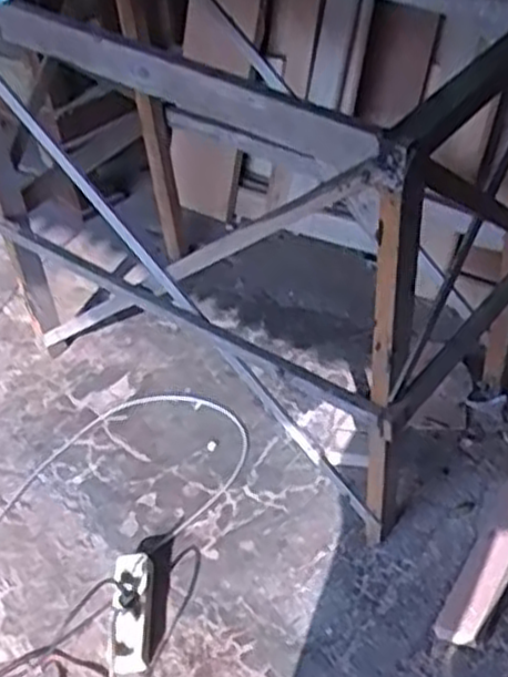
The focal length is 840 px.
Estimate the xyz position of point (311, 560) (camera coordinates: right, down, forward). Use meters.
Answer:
(0.102, 0.396, 1.471)

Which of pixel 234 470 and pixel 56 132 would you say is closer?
pixel 234 470

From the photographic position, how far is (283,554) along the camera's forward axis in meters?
1.485

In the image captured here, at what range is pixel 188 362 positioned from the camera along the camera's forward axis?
6.067 feet

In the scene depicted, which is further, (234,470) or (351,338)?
(351,338)

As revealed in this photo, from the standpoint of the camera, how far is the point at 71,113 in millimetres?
2120

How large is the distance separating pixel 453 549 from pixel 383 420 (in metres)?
0.380

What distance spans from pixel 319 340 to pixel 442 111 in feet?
2.990

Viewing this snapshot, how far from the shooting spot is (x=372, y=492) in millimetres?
1396

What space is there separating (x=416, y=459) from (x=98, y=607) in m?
0.646

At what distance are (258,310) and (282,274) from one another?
8.16 inches

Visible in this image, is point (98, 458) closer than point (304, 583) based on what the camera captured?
No

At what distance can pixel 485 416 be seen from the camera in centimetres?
165.6

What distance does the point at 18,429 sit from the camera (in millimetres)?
1765

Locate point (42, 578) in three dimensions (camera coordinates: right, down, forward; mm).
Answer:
(-377, 429, 1486)

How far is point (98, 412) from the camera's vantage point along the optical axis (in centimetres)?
178.0

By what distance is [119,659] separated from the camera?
4.361 feet

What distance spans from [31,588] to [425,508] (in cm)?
72.2

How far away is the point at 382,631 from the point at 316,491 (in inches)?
12.33

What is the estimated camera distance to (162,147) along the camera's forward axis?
6.546 feet

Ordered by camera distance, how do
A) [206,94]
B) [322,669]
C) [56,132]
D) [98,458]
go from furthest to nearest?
[56,132] → [98,458] → [322,669] → [206,94]

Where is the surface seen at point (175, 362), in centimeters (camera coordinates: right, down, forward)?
(-16.9, 5.6, 185.3)

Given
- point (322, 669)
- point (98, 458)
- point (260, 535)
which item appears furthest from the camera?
point (98, 458)
